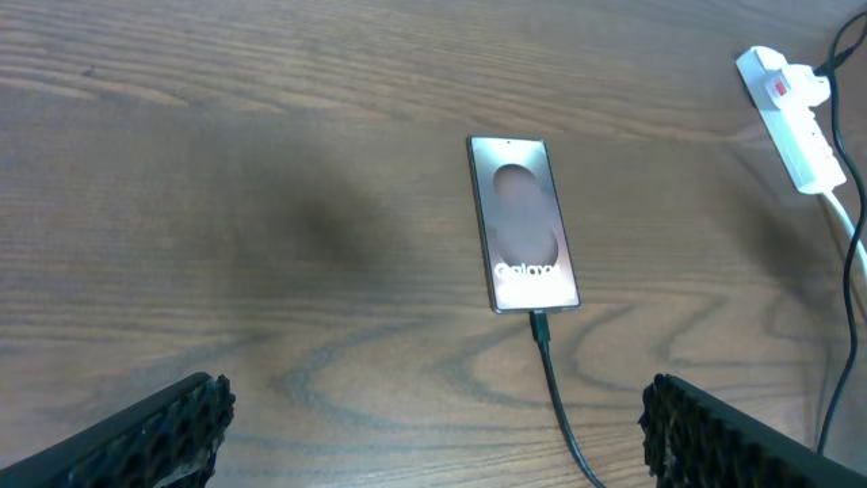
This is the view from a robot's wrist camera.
how much to nudge the hand left or right for the phone near <524, 246>
7 cm right, roughly.

How far is the phone near <524, 246> in front of your fingers, counting only the direction they point?
Approximately 26 cm.

